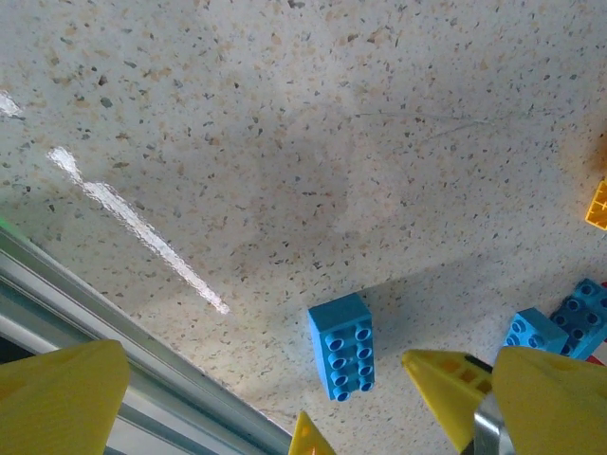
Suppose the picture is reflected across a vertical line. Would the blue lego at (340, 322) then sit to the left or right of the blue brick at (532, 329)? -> Right
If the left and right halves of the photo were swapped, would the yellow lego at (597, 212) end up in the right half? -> No
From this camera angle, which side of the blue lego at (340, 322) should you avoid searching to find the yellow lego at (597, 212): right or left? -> Left
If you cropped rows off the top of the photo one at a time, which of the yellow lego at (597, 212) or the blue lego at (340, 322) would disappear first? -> The yellow lego
